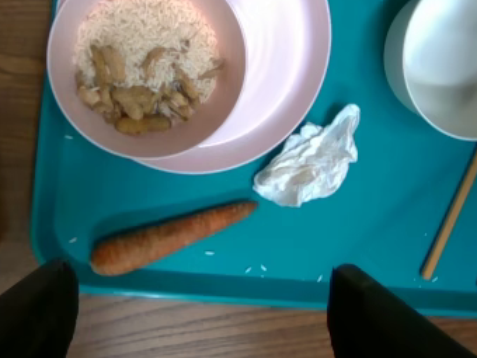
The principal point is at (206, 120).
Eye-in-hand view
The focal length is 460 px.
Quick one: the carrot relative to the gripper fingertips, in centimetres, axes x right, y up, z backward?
(-5.2, -5.8, -22.6)
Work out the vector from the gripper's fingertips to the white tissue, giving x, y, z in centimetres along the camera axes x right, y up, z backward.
(7.3, -0.5, -23.4)
